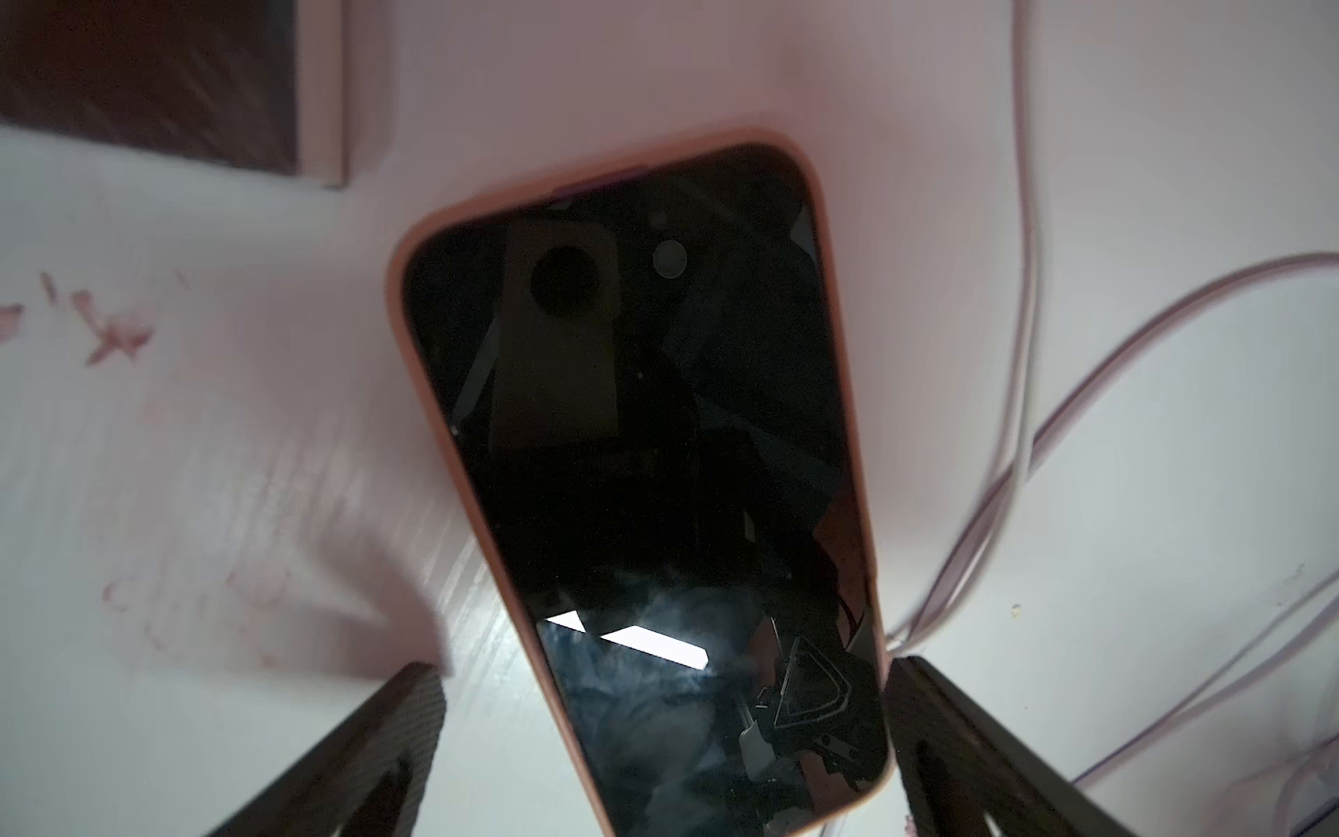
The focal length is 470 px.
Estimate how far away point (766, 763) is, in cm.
11.4
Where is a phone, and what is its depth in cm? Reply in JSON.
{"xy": [616, 306], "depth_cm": 8.7}
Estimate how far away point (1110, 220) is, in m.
0.11
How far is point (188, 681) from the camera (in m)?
0.09
